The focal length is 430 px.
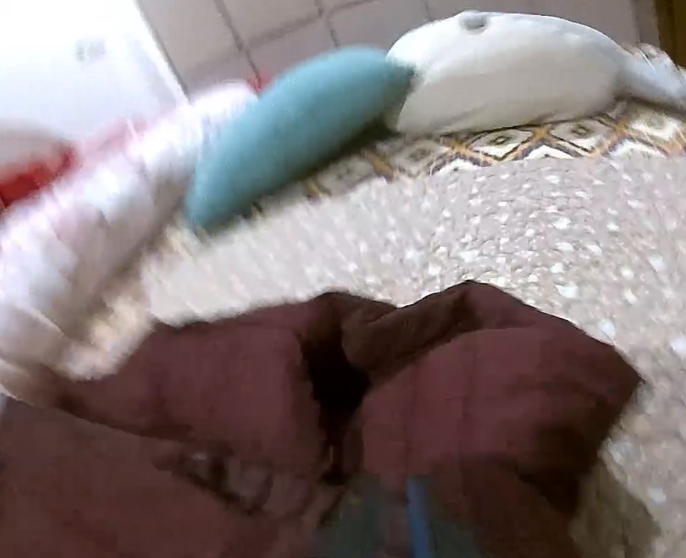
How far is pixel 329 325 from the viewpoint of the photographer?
0.214 metres

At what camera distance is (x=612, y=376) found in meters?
0.148

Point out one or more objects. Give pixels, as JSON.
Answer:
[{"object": "jacket", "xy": [153, 487]}]

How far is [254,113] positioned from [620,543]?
2.402 ft

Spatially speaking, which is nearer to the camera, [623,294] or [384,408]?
[384,408]

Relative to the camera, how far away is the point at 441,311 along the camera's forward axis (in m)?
0.218

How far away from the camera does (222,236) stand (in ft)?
2.189

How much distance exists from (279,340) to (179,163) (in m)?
0.786

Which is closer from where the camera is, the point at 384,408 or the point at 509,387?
the point at 509,387

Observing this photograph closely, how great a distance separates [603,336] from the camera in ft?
0.852

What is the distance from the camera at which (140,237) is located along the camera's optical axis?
30.75 inches

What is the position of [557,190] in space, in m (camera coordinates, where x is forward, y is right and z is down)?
(0.413, 0.224, -0.105)

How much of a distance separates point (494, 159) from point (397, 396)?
43.8 centimetres

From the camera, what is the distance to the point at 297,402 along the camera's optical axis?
0.188 meters

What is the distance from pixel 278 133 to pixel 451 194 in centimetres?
29.2

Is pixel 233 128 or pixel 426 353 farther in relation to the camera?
pixel 233 128

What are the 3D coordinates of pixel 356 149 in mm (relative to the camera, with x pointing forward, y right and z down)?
(729, 19, -228)

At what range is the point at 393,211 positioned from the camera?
499mm
